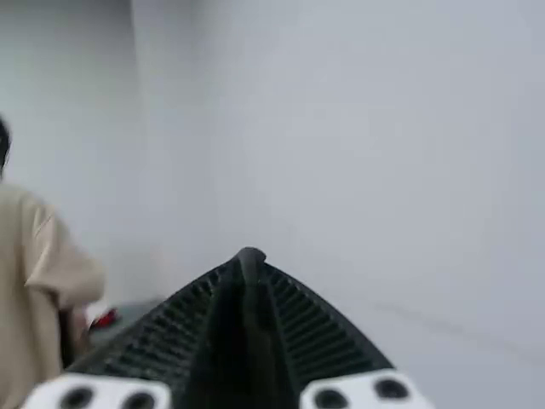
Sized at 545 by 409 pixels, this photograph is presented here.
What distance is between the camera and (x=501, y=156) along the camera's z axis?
38.0cm

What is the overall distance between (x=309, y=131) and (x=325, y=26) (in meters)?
0.149

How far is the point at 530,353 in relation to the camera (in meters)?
0.374

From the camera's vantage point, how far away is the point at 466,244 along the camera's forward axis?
16.38 inches

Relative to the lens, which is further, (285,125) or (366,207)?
(285,125)

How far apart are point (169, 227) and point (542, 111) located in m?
0.929

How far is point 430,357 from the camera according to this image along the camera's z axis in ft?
1.525

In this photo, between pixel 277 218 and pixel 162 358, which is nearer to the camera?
pixel 162 358

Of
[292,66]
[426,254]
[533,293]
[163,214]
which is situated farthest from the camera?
[163,214]

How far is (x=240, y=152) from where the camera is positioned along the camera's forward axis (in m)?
0.763

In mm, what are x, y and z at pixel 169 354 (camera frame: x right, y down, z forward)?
(-21, 34, 85)

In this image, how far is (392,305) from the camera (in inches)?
19.75

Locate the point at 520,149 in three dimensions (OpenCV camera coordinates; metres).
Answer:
(0.238, -0.047, 0.366)

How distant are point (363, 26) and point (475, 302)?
35.6 centimetres

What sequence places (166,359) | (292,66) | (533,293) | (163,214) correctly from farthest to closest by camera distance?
1. (163,214)
2. (292,66)
3. (533,293)
4. (166,359)

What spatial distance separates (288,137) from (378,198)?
0.202 metres

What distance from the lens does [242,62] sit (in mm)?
729

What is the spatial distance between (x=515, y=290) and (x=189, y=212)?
0.749 m

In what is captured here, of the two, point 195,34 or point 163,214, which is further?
point 163,214

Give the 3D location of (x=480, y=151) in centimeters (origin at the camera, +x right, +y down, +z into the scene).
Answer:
(21.6, -4.9, 39.5)

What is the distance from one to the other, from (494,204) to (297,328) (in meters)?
0.369

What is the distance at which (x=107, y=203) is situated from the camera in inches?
49.10

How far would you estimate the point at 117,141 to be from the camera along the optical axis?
4.134ft
